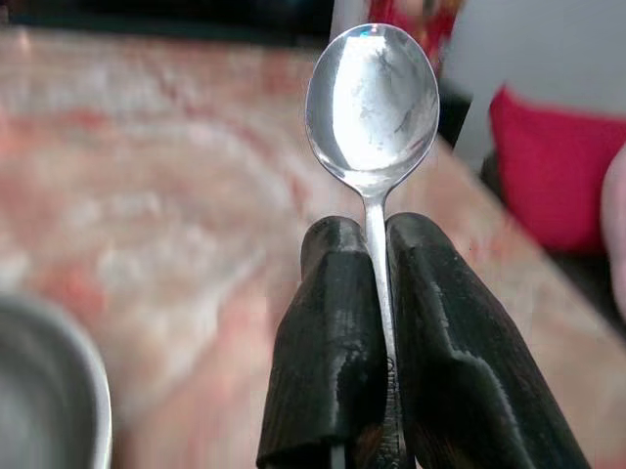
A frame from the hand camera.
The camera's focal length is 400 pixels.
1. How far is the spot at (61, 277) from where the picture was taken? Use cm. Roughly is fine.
23cm
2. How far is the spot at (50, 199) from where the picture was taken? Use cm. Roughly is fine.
29cm
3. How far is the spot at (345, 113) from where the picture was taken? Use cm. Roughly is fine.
12cm
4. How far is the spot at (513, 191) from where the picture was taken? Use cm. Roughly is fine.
83cm
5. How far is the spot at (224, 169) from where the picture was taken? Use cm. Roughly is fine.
35cm
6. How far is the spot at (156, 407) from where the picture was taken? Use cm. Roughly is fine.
18cm
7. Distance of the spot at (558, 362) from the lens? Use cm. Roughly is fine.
23cm
